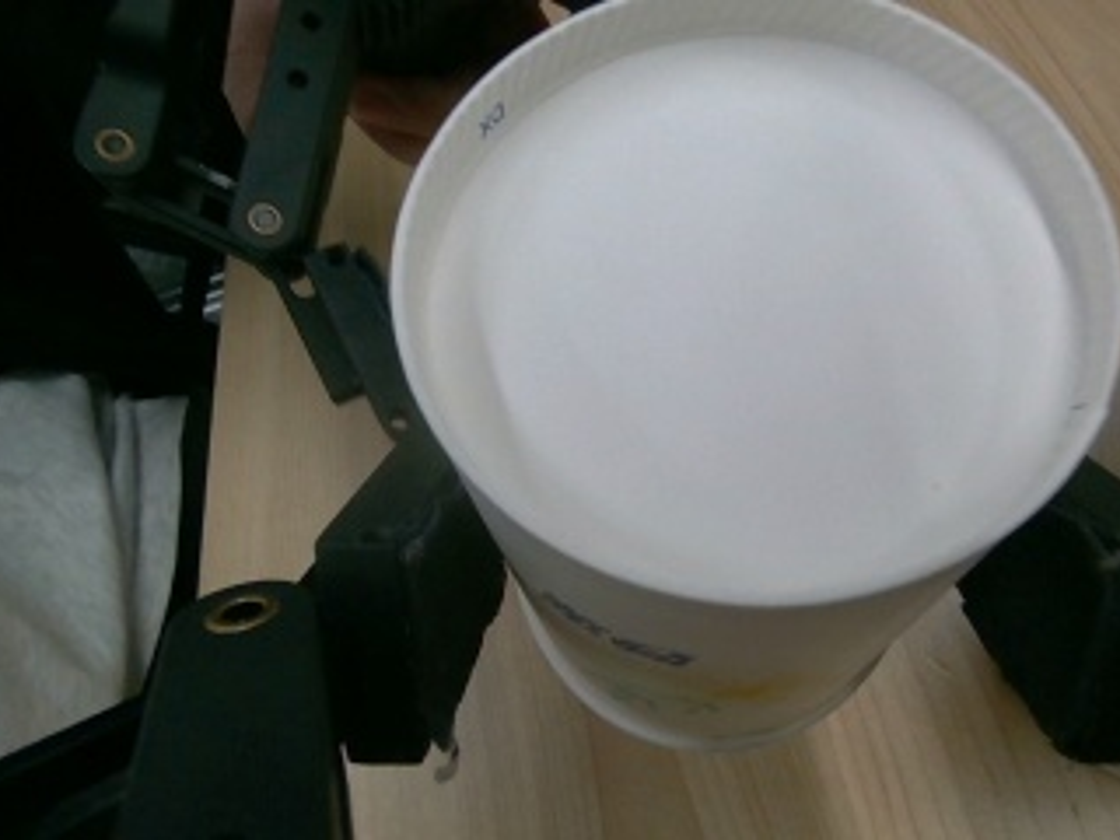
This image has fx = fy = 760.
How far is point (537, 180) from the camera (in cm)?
7.6
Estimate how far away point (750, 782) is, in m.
0.18
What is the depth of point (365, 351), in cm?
12.1
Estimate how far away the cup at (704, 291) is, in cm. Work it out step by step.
True size ≈ 6.3 cm
Edge pixels: (492, 75), (970, 562)
Size in the image = √((970 - 492)² + (562 - 75)²) = 682 px
Depth = focal length × true size / size in the image = 760 × 6.3 / 682 = 7.0 cm
